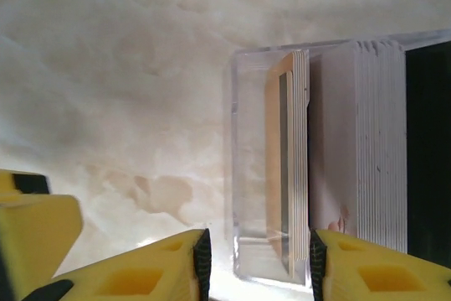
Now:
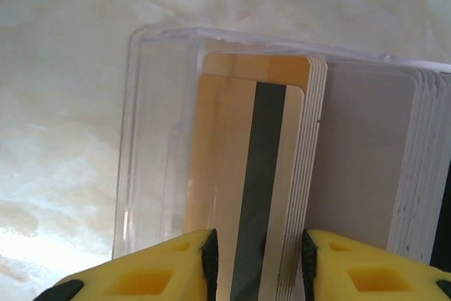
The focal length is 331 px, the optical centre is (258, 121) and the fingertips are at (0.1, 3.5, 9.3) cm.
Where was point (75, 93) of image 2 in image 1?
[203, 108]
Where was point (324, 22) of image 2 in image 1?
[360, 24]
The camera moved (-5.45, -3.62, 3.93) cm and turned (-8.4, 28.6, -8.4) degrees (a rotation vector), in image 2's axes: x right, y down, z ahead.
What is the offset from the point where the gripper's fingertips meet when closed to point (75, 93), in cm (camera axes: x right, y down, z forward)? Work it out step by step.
In image 1: (203, 108)
Lens distortion: small
Corrected for the turn = (203, 108) rotated by (8.4, -28.6, 8.4) degrees = (4, 23)
Disparity in x = 4 − 75 = -71 px
Pixels from centre = 4 − 258 = -254 px
Depth = (focal length × move right − pixels from centre × move ahead) / disparity = (331 × (-5.45) − (-254) × 3.93) / (-71) = (-1803.95 − (-998.22)) / (-71) = -805.73 / (-71) = 11.3 cm
Right of the camera = (x − centre x) × depth / focal length = (75 − 258) × 11.3 / 331 = -6.2 cm
Down from the camera = (y − centre y) × depth / focal length = (93 − 121) × 11.3 / 331 = -1.0 cm
Offset = (right, down, depth) − fingertips = (-6.2, -1.0, 11.3) − (0.1, 3.5, 9.3) = (-6.3, -4.5, 2.0) cm
Between the fingers? no
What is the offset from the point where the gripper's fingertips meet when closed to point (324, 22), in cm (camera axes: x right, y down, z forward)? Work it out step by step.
In image 1: (360, 24)
Lens distortion: small
Corrected for the turn = (360, 24) rotated by (8.4, -28.6, 8.4) degrees = (209, -23)
Disparity in x = 209 − 324 = -115 px
Pixels from centre = 209 − 258 = -49 px
Depth = (focal length × move right − pixels from centre × move ahead) / disparity = (331 × (-5.45) − (-49) × 3.93) / (-115) = (-1803.95 − (-192.57)) / (-115) = -1611.38 / (-115) = 14.0 cm
Right of the camera = (x − centre x) × depth / focal length = (324 − 258) × 14.0 / 331 = 2.8 cm
Down from the camera = (y − centre y) × depth / focal length = (22 − 121) × 14.0 / 331 = -4.2 cm
Offset = (right, down, depth) − fingertips = (2.8, -4.2, 14.0) − (0.1, 3.5, 9.3) = (2.7, -7.7, 4.7) cm
Between the fingers? no
